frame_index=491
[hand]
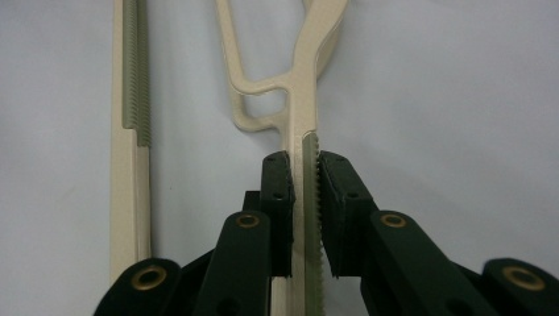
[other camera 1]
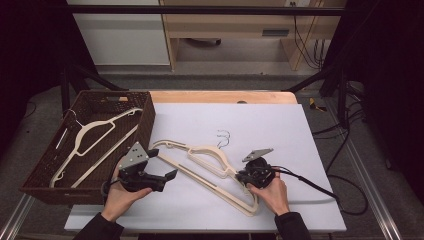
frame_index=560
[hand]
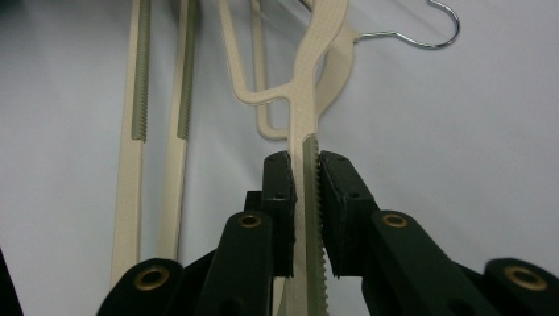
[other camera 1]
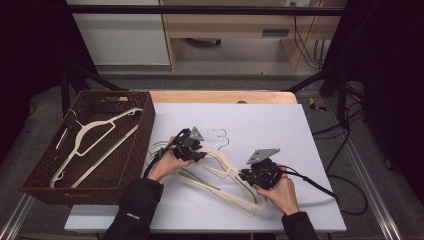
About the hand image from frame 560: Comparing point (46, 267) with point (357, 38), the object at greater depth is point (357, 38).
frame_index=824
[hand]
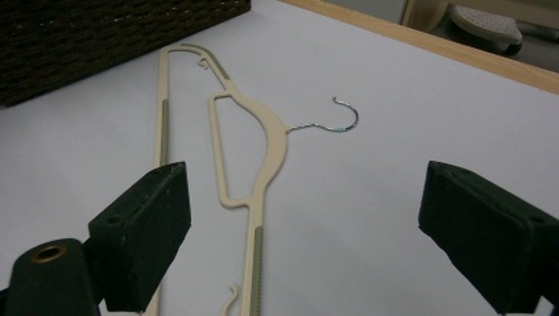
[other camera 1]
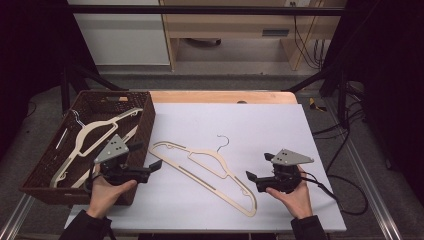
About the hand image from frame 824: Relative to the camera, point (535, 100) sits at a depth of 30.8 centimeters.
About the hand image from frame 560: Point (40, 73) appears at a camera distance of 20.4 centimeters.
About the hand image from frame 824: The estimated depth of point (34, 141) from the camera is 28.5 centimeters.
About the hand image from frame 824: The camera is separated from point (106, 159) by 26.6 centimeters.
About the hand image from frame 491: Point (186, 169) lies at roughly 14.1 centimeters from the camera.
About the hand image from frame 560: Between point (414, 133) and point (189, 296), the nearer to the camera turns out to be point (189, 296).
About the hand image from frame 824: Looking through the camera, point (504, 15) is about 113.0 centimeters away.
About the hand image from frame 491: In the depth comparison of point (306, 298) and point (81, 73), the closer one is point (306, 298).
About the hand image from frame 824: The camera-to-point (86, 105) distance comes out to 32.2 centimeters.
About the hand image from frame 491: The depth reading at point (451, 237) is 11.8 centimeters.
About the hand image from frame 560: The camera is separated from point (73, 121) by 18.7 centimeters.
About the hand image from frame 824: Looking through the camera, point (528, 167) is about 24.8 centimeters away.
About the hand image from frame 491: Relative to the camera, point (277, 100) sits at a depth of 14.1 centimeters.
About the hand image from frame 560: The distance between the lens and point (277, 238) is 7.4 centimeters.
